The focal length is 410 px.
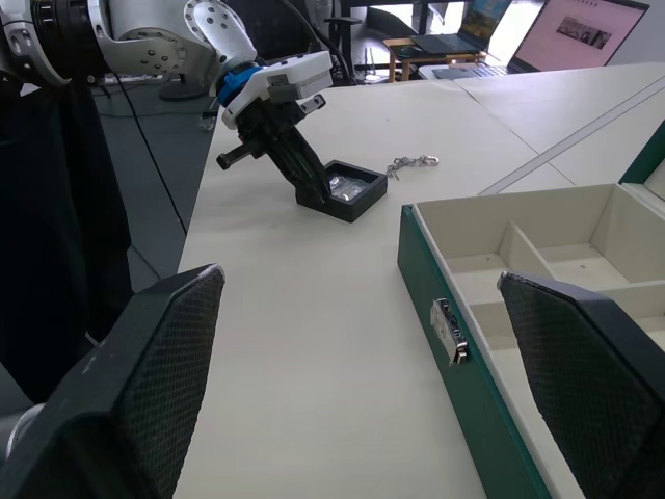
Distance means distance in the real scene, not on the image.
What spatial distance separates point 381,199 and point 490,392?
25.6 cm

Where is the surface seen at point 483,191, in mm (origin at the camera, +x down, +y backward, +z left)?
(-61, -412, -156)

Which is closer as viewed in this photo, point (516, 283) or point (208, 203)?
point (516, 283)

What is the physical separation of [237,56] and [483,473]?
0.341 meters

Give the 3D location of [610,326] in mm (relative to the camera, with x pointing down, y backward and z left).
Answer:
(13, -68, -47)

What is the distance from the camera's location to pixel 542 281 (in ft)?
0.288

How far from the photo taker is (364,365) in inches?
10.12

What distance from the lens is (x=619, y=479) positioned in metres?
0.064

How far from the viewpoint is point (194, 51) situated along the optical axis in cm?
32.9

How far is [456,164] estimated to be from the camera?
0.460m

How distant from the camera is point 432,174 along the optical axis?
0.445 meters

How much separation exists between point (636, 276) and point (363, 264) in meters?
0.200

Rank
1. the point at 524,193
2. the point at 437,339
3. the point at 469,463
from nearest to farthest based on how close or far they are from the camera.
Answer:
the point at 469,463, the point at 437,339, the point at 524,193

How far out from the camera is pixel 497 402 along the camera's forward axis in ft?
0.578

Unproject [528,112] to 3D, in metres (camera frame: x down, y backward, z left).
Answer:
(-0.200, -0.577, -0.283)

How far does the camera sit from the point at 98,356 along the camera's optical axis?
0.061 m

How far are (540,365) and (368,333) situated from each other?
19.5 cm

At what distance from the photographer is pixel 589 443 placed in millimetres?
70

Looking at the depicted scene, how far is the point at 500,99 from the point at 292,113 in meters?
0.427

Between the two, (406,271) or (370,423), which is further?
(406,271)

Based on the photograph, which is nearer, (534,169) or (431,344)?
(431,344)

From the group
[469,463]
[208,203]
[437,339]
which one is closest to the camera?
[469,463]

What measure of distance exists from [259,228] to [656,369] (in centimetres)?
33.9
